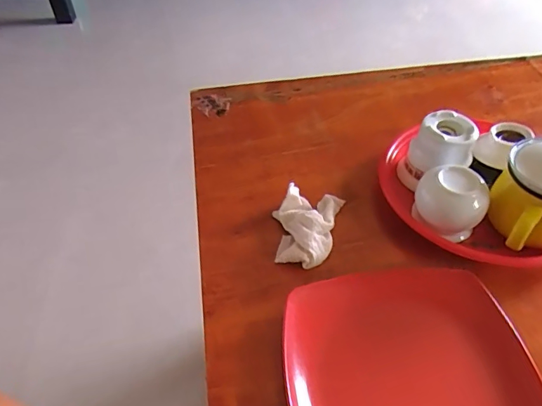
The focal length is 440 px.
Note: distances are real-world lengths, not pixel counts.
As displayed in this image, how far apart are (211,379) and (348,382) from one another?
4.73 inches

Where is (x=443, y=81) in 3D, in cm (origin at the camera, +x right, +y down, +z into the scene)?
(28.4, -19.9, 72.2)

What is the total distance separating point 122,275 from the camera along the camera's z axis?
3.525 ft

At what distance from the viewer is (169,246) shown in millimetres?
1094

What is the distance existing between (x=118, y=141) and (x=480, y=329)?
5.146 ft

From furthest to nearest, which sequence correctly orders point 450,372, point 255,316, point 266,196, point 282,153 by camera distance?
point 282,153
point 266,196
point 255,316
point 450,372

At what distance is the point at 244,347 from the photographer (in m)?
0.41

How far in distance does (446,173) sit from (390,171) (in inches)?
3.96

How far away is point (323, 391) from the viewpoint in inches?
14.67

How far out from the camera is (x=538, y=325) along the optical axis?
0.42 meters

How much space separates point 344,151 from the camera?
1.961 feet

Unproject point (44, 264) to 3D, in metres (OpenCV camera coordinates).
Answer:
(-0.570, 0.156, 1.107)

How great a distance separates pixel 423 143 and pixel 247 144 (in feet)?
0.77

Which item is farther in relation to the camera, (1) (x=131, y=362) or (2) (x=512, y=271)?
(1) (x=131, y=362)

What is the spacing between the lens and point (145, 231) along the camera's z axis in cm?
111.6

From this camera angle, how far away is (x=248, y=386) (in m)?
0.39

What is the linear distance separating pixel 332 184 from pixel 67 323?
2.579 ft

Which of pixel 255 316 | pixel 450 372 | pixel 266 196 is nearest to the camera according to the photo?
pixel 450 372

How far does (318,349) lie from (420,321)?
0.322 ft

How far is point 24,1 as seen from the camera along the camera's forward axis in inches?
84.89

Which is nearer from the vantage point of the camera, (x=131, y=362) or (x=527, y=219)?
(x=527, y=219)

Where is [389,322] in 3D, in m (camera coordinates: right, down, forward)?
(0.109, 0.110, 0.404)

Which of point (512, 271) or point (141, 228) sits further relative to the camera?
point (141, 228)
